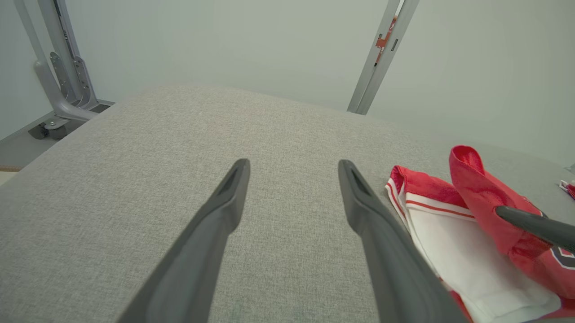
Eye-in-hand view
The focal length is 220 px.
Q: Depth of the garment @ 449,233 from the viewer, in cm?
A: 24.6 cm
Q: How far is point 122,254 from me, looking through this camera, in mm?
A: 179 mm
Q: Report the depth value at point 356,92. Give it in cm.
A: 74.9 cm
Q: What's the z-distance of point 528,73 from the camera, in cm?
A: 66.0 cm
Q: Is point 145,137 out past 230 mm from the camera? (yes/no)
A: Yes
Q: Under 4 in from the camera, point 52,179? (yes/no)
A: No
